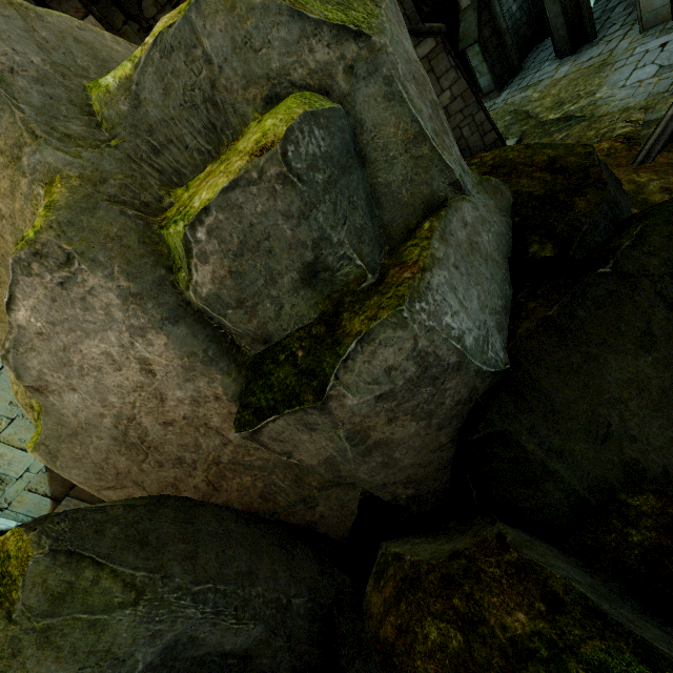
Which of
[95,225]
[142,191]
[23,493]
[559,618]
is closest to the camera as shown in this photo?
[559,618]

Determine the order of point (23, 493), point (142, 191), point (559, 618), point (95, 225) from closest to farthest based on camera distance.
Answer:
point (559, 618) < point (95, 225) < point (142, 191) < point (23, 493)

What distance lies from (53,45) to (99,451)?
3.84m

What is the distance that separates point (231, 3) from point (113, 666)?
195 inches

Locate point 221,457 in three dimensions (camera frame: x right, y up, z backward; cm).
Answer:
(-122, -129, -357)

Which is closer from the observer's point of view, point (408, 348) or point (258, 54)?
point (408, 348)

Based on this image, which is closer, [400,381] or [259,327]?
[400,381]

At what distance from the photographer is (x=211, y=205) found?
249cm

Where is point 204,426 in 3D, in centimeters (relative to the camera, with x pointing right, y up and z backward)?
(-132, -90, -337)

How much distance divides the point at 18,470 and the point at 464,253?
24.2 ft

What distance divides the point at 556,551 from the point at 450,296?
229 cm

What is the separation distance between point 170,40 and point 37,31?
1377mm

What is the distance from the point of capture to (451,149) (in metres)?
3.46

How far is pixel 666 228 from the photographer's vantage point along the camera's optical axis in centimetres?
345

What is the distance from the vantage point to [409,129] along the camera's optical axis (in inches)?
123

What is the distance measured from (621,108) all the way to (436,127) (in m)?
10.2

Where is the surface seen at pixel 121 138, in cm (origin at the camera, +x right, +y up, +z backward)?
(-193, 178, -301)

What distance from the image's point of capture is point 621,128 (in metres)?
8.68

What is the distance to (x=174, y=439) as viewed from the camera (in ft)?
11.2

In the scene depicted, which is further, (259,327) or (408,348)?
(259,327)

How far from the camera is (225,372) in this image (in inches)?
124

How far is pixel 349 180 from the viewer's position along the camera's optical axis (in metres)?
2.92

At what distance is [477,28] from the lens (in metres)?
13.8
